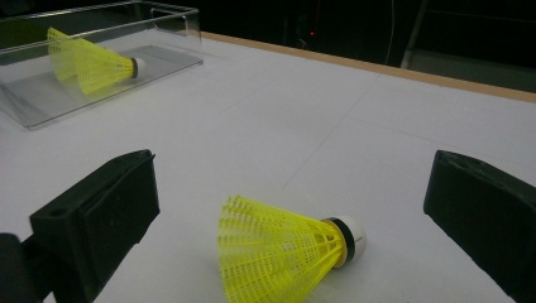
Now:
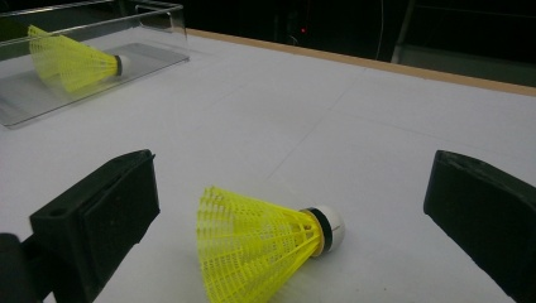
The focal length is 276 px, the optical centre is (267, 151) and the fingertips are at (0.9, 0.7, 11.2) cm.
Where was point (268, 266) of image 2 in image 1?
[289, 275]
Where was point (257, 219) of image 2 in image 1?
[279, 228]
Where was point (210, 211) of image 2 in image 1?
[232, 219]
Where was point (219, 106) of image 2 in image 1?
[234, 111]
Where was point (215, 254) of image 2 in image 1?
[236, 262]
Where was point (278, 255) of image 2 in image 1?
[299, 265]
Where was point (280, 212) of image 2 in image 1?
[304, 222]
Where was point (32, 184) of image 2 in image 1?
[51, 186]
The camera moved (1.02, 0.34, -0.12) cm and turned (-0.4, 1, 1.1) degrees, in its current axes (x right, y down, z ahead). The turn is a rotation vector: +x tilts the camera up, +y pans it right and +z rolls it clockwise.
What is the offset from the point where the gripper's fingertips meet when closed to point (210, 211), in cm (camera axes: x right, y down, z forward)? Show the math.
Same point in image 1: (232, 219)
Lens distortion: small
Corrected for the turn = (232, 219) rotated by (0.4, -1, -1.1) degrees = (228, 218)
Parallax in x = 228 - 210 = 18 px
Pixels from centre = 228 - 267 = -39 px
Depth = (focal length * move right - pixels from centre * move ahead) / parallax = (276 * 1.02 - (-39) * (-0.12)) / 18 = (281.52 - 4.68) / 18 = 276.84 / 18 = 15.4 cm
Right of the camera = (x - centre x) * depth / focal length = (210 - 267) * 15.4 / 276 = -3.2 cm
Down from the camera = (y - centre y) * depth / focal length = (211 - 151) * 15.4 / 276 = 3.3 cm
From the fingertips = (right, down, depth) - fingertips = (-3.2, 3.3, 15.4) - (0.9, 0.7, 11.2) = (-4.1, 2.6, 4.2) cm
Between the fingers? no
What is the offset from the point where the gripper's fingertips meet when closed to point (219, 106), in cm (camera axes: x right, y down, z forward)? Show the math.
Same point in image 1: (234, 111)
Lens distortion: small
Corrected for the turn = (234, 111) rotated by (0.4, -1, -1.1) degrees = (228, 110)
Parallax in x = 228 - 219 = 9 px, too small to triangulate
Depth by eye ~ 30.9 cm
Right of the camera = (x - centre x) * depth / focal length = (219 - 267) * 30.9 / 276 = -5.4 cm
Down from the camera = (y - centre y) * depth / focal length = (106 - 151) * 30.9 / 276 = -5.0 cm
From the fingertips = (right, down, depth) - fingertips = (-5.4, -5.0, 30.9) - (0.9, 0.7, 11.2) = (-6.3, -5.7, 19.7) cm
Between the fingers? no
